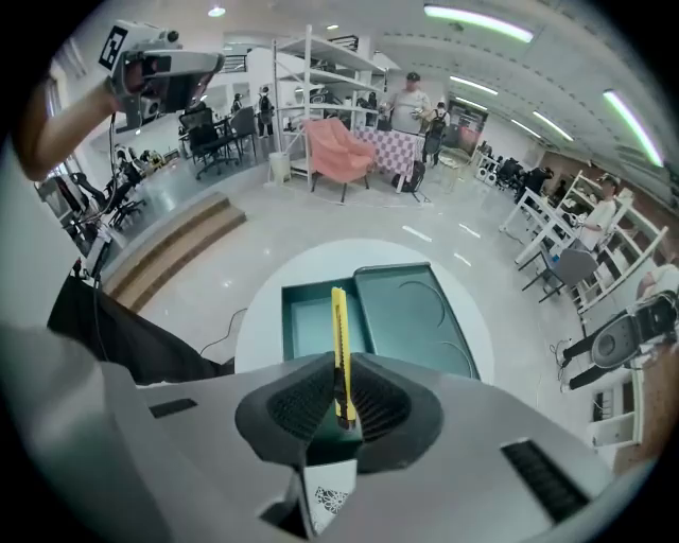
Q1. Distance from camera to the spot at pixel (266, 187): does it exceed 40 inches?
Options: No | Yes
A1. Yes

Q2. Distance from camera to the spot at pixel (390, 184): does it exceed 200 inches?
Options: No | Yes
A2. No

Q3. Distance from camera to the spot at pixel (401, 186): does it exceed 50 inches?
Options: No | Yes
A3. Yes

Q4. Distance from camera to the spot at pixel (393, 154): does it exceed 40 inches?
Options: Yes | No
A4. Yes

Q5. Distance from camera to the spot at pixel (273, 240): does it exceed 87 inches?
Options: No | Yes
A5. No

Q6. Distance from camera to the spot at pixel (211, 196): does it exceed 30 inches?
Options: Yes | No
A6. Yes

